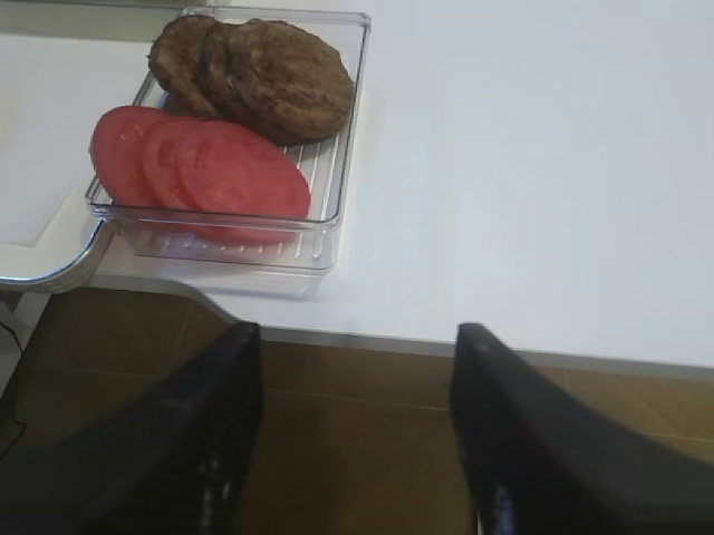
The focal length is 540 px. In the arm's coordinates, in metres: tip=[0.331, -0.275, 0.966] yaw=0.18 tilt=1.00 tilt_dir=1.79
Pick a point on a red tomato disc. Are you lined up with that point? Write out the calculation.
Red tomato disc: pixel (119, 128)
Going straight down, the gripper lands at: (376, 521)
Offset right in the picture ≈ -0.135 m
Offset up in the picture ≈ 0.185 m
Picture right, in the arm's axes = (cos(yaw), sin(yaw)) = (cos(0.18), sin(0.18)) = (0.984, 0.179)
Picture up, in the arm's axes = (-sin(yaw), cos(yaw)) = (-0.179, 0.984)
Move = offset right · picture right + offset up · picture up = -0.135 · (0.984, 0.179) + 0.185 · (-0.179, 0.984) = (-0.166, 0.158) m
New position = tip + move = (0.331, -0.275) + (-0.166, 0.158) = (0.165, -0.117) m
Length of the move = √((-0.166)² + 0.158²) = 0.229 m
Lined up (within 0.02 m)? 0.229 ≥ 0.02, so no
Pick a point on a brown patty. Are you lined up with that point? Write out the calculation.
Brown patty: pixel (293, 80)
Going straight down, the gripper lands at: (376, 521)
Offset right in the picture ≈ -0.049 m
Offset up in the picture ≈ 0.253 m
Picture right, in the arm's axes = (cos(yaw), sin(yaw)) = (cos(0.18), sin(0.18)) = (0.984, 0.179)
Picture up, in the arm's axes = (-sin(yaw), cos(yaw)) = (-0.179, 0.984)
Move = offset right · picture right + offset up · picture up = -0.049 · (0.984, 0.179) + 0.253 · (-0.179, 0.984) = (-0.094, 0.240) m
New position = tip + move = (0.331, -0.275) + (-0.094, 0.240) = (0.237, -0.035) m
Length of the move = √((-0.094)² + 0.240²) = 0.258 m
Lined up (within 0.02 m)? 0.258 ≥ 0.02, so no
